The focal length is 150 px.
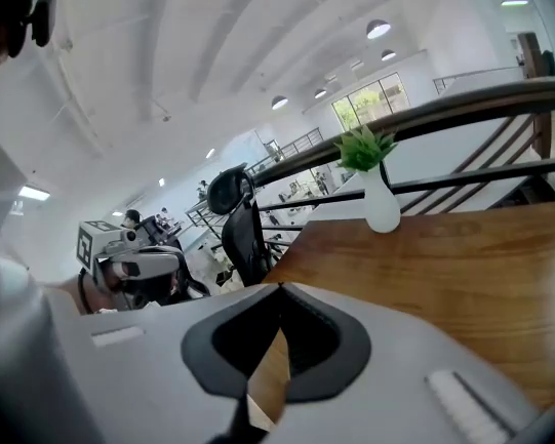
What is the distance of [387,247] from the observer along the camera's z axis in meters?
0.38

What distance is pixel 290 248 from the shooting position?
639 millimetres

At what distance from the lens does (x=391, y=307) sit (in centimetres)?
26.5

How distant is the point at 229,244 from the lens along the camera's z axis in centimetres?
55.4

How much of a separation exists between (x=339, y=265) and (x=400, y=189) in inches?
13.75

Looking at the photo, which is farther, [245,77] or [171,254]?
[245,77]

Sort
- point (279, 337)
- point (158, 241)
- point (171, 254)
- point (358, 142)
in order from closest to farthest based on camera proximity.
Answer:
1. point (171, 254)
2. point (358, 142)
3. point (279, 337)
4. point (158, 241)

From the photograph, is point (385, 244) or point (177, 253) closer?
point (177, 253)

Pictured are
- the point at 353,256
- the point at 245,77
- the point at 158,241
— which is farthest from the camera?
the point at 245,77

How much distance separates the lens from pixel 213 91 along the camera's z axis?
3.54 meters

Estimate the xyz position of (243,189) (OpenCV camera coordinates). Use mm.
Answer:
(-159, -152, 702)

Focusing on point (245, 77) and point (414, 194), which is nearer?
point (414, 194)

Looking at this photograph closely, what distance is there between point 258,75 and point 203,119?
2.27m

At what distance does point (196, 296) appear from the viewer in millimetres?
1162

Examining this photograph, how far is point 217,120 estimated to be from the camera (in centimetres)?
417.9

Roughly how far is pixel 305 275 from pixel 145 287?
41.8 centimetres

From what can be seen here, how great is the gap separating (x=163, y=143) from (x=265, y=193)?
3622 mm

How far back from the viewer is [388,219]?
15.48 inches

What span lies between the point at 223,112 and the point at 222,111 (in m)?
0.05

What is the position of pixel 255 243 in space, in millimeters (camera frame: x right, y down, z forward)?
(-141, 141, 1002)

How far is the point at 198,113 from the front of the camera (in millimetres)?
3679

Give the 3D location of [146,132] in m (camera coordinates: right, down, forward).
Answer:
(-3.473, -2.260, 2.951)

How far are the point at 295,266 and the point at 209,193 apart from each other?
0.42 metres
